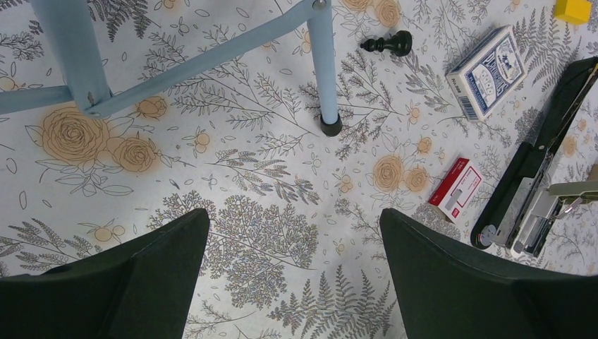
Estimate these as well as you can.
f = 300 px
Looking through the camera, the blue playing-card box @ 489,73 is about 13.0 in away.
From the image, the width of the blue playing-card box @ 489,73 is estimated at 3.6 in.
